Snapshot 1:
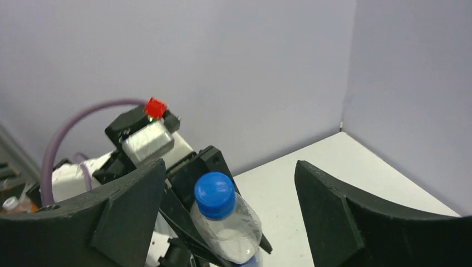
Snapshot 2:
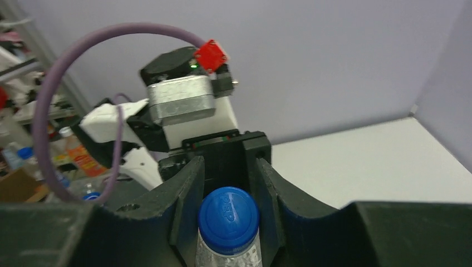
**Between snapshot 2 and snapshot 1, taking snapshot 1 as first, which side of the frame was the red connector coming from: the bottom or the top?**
The bottom

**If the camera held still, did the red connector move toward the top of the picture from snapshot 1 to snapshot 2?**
Yes

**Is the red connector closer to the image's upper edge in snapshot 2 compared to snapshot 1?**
Yes

